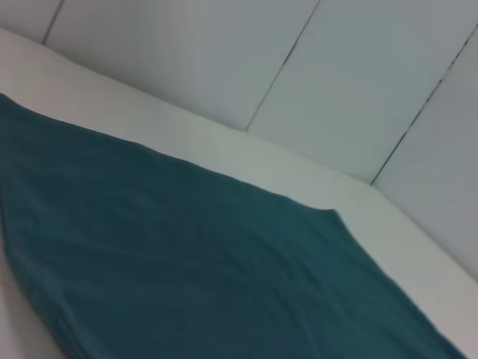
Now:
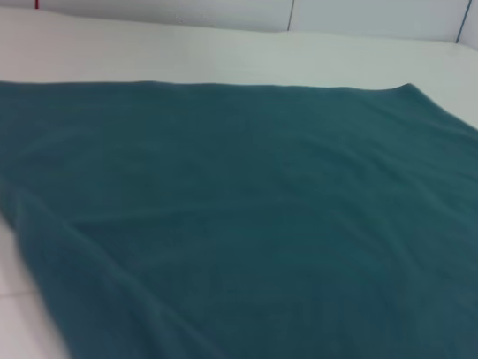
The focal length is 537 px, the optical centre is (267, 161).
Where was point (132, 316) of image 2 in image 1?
[125, 329]
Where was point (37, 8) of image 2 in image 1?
[43, 44]
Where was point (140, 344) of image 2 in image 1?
[131, 351]
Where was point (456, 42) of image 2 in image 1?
[370, 184]
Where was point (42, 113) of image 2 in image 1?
[55, 146]
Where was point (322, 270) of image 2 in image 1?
[256, 336]
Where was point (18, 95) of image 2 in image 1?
[36, 123]
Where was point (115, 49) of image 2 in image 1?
[109, 104]
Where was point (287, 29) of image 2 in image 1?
[246, 130]
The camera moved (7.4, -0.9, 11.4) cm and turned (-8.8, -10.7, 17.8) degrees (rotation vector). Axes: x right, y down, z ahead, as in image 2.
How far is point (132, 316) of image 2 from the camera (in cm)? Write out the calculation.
Match in image 1: (125, 329)
Lens distortion: small
Corrected for the turn = (125, 329) rotated by (8.8, 10.7, -17.8) degrees = (272, 258)
Disparity in x = 272 - 132 = 140 px
Pixels from centre = 272 - 267 = 5 px
Depth = (focal length * move right - pixels from centre * move ahead) / disparity = (537 * 7.4 - 5 * 11.4) / 140 = (3973.8 - 57) / 140 = 3916.8 / 140 = 28.0 cm
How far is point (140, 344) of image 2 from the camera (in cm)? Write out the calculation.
Match in image 1: (131, 351)
Lens distortion: small
Corrected for the turn = (131, 351) rotated by (8.8, 10.7, -17.8) degrees = (284, 276)
Disparity in x = 284 - 140 = 144 px
Pixels from centre = 284 - 267 = 17 px
Depth = (focal length * move right - pixels from centre * move ahead) / disparity = (537 * 7.4 - 17 * 11.4) / 144 = (3973.8 - 193.8) / 144 = 3780 / 144 = 26.2 cm
